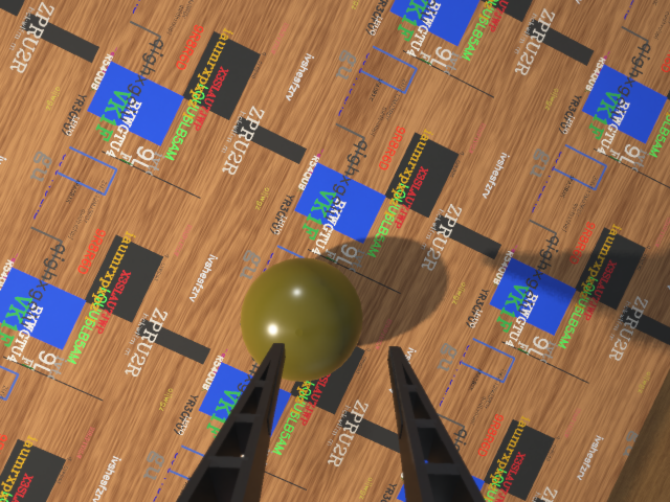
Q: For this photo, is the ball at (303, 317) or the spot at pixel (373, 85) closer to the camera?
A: the ball at (303, 317)
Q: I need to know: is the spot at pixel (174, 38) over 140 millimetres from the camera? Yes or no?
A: yes
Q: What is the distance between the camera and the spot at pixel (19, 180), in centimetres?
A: 23.3 centimetres
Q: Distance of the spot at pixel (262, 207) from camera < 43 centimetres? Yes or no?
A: yes
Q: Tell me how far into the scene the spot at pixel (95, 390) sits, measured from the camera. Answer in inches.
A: 9.3 inches
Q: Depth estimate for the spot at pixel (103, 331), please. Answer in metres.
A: 0.237 metres
